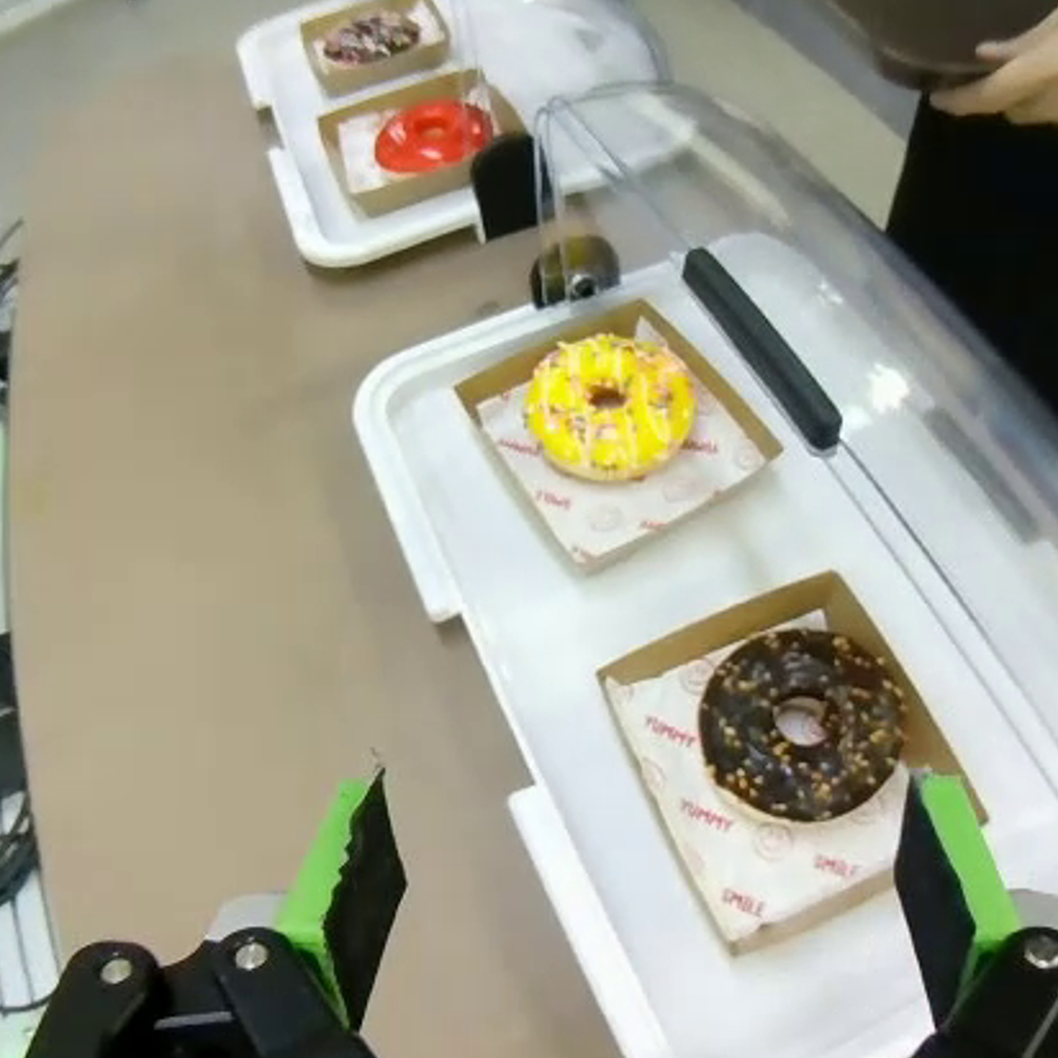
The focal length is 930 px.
Question: If you trim the photo inward from its left edge, which gets cut off first, the red-glazed donut seen at column 430, row 134 or the yellow sprinkled donut seen at column 612, row 399? Return JSON.
Answer: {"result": "the red-glazed donut"}

Question: In a left-right mirrored copy of the photo, which side of the chocolate donut seen at column 794, row 668 is the red-glazed donut seen at column 430, row 134 on, left or right? Return JSON.
Answer: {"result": "right"}

Question: Suppose a leash fixed at the camera lets a toy go as far as the chocolate donut seen at column 794, row 668 at most. Could the toy get to the red-glazed donut seen at column 430, row 134? Return JSON.
Answer: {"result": "no"}

Question: Taking error as where the robot ended minus where it should be, in image x increasing rightward: if it should be at the yellow sprinkled donut seen at column 612, row 399 but ended at the chocolate donut seen at column 794, row 668, is the error negative or positive? Return JSON.
Answer: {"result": "positive"}

Question: Trimming the picture strip by strip from its top, does the red-glazed donut seen at column 430, row 134 survive longer than the chocolate donut seen at column 794, row 668? Return JSON.
Answer: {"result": "no"}

